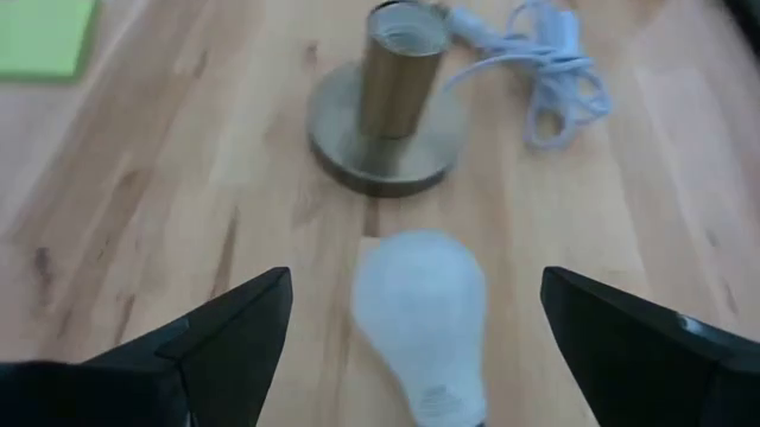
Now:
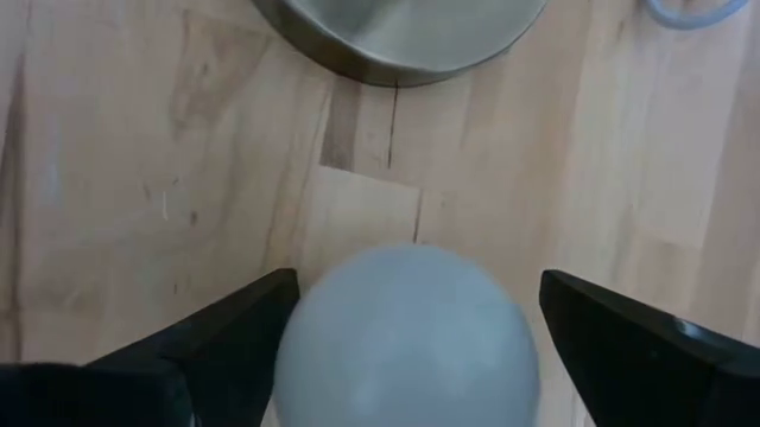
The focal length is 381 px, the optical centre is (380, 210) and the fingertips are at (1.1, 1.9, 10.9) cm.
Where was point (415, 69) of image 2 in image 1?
[403, 178]
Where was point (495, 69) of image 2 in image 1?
[450, 183]
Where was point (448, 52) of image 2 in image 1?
[419, 170]
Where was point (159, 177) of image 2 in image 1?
[285, 250]
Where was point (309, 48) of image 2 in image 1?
[352, 185]
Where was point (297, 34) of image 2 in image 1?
[346, 179]
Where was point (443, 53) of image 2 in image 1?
[417, 171]
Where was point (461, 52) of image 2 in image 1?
[424, 169]
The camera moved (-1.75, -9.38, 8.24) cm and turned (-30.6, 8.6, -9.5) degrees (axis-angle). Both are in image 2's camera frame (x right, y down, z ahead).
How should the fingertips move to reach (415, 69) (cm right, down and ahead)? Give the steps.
In image 1: (403, 178)
Lens distortion: small
Corrected for the turn = (403, 178) rotated by (30.6, -8.6, 9.5) degrees = (369, -60)
Parallax in y = -60 − 69 = -129 px
Pixels from centre = -60 − 210 = -270 px
Depth = (focal length × move down − pixels from centre × move ahead) ÷ parallax = (381 × (-9.38) − (-270) × 8.24) ÷ (-129) = (-3573.78 − (-2224.8)) ÷ (-129) = -1348.98 ÷ (-129) = 10.5 cm
Right of the camera = (x − centre x) × depth ÷ focal length = (415 − 380) × 10.5 ÷ 381 = 1.0 cm
Down from the camera = (y − centre y) × depth ÷ focal length = (69 − 210) × 10.5 ÷ 381 = -3.9 cm
From the fingertips = (right, down, depth) − fingertips = (1.0, -3.9, 10.5) − (1.1, 1.9, 10.9) = (-0.1, -5.8, -0.4) cm
Would closing now pinch that exact spot? no
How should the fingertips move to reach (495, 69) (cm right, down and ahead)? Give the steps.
In image 1: (450, 183)
Lens distortion: small
Corrected for the turn = (450, 183) rotated by (30.6, -8.6, 9.5) degrees = (422, -39)
Parallax in y = -39 − 69 = -108 px
Pixels from centre = -39 − 210 = -249 px
Depth = (focal length × move down − pixels from centre × move ahead) ÷ parallax = (381 × (-9.38) − (-249) × 8.24) ÷ (-108) = (-3573.78 − (-2051.76)) ÷ (-108) = -1522.02 ÷ (-108) = 14.1 cm
Right of the camera = (x − centre x) × depth ÷ focal length = (495 − 380) × 14.1 ÷ 381 = 4.3 cm
Down from the camera = (y − centre y) × depth ÷ focal length = (69 − 210) × 14.1 ÷ 381 = -5.2 cm
From the fingertips = (right, down, depth) − fingertips = (4.3, -5.2, 14.1) − (1.1, 1.9, 10.9) = (3.2, -7.1, 3.2) cm
Would closing now pinch that exact spot? no
